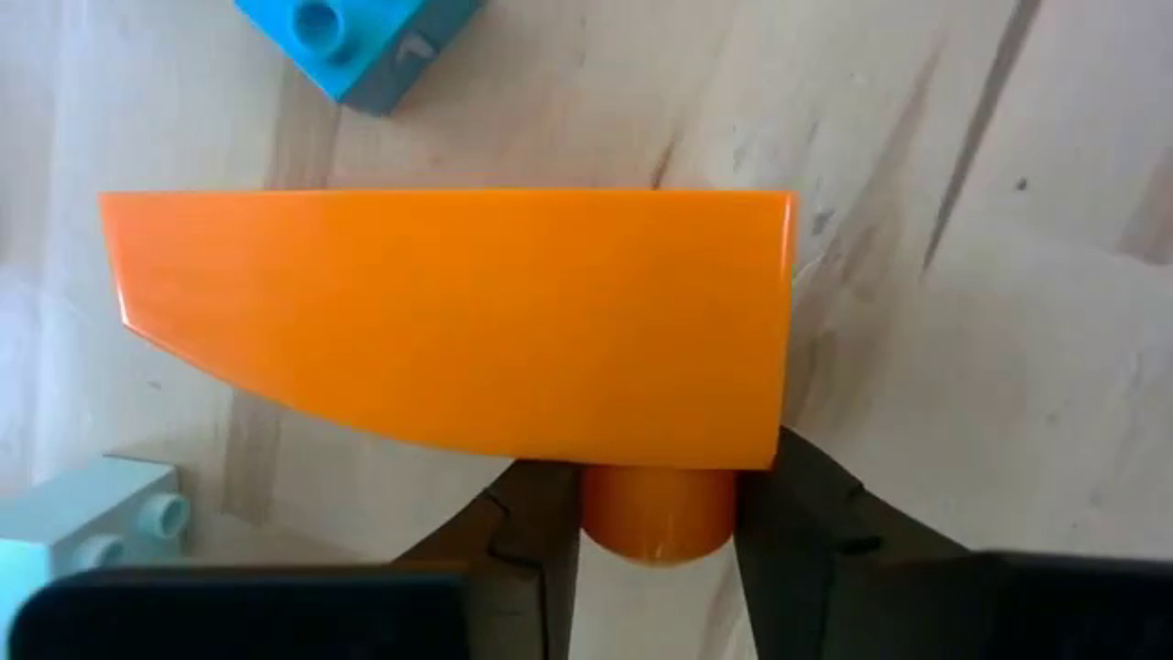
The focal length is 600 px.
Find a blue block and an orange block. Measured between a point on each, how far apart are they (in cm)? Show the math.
Blue block: pixel (363, 44), depth: about 9.3 cm
Orange block: pixel (526, 323), depth: about 7.8 cm
Offset across the image: about 5.2 cm
Depth offset = 9.3 - 7.8 = 1.5 cm
Distance = sqrt(offset across the image^2 + depth offset^2) = sqrt(5.2^2 + 1.5^2) = 5.4 cm
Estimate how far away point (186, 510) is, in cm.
13.3
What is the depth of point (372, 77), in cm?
9.9
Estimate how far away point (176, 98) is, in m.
0.115
